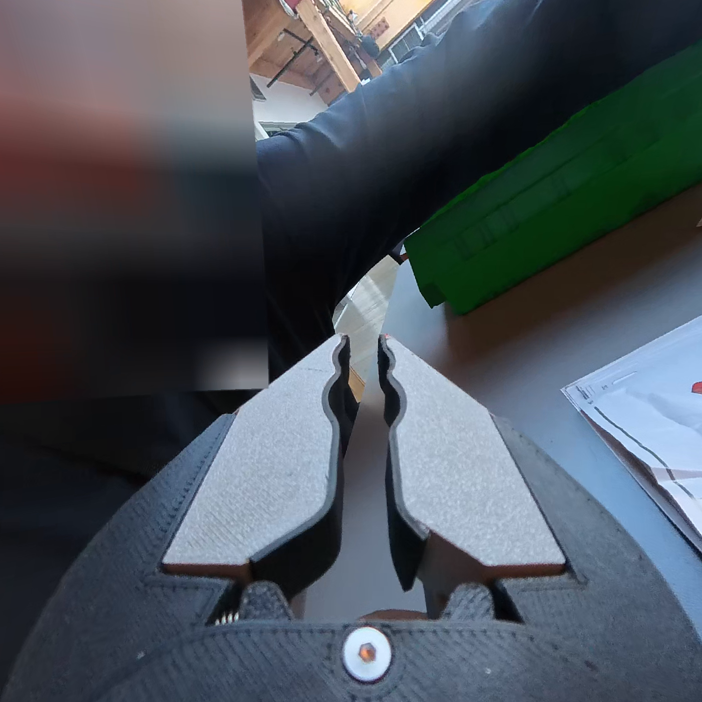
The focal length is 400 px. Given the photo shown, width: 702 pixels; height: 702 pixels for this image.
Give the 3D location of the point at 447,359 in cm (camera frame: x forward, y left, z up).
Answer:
(37.4, -9.2, -0.9)

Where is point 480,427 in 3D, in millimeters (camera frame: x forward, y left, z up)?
(90, -30, -18)

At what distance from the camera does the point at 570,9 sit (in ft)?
0.837

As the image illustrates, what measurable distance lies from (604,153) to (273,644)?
40.5 cm

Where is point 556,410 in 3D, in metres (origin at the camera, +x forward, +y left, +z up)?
(0.232, -0.122, -0.035)

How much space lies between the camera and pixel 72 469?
25.7 cm

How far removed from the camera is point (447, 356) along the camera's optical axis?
377 millimetres

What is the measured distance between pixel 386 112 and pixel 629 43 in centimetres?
15.7

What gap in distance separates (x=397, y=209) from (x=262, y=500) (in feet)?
1.038

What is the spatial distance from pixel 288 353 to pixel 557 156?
27.7 centimetres

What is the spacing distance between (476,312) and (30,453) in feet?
1.237

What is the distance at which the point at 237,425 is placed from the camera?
9.2 centimetres

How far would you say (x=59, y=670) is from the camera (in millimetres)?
50

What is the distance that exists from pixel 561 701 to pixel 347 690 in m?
0.024

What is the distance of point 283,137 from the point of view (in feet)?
1.121

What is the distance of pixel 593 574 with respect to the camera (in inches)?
2.33

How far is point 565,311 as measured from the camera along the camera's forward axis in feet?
1.019

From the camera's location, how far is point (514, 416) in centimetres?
24.9
